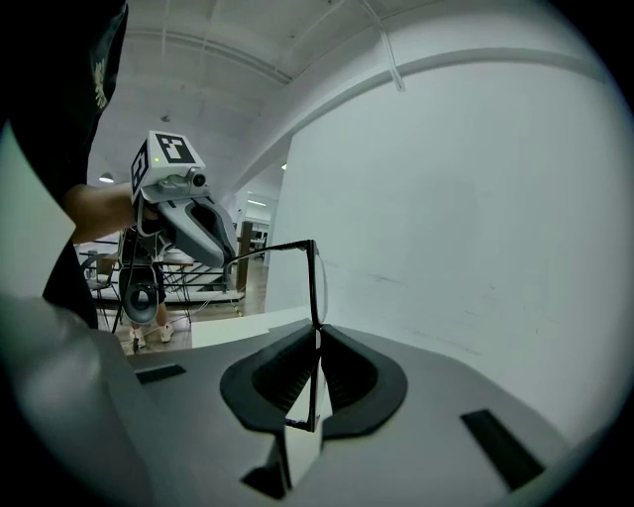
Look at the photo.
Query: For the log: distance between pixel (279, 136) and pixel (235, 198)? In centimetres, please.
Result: 402.1 cm
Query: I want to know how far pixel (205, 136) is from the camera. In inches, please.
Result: 116.4 in
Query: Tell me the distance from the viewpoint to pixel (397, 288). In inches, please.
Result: 20.2 in
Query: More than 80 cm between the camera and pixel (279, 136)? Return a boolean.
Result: true
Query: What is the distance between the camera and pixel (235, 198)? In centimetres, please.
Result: 450.0 cm
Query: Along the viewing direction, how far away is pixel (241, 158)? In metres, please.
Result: 2.905 m
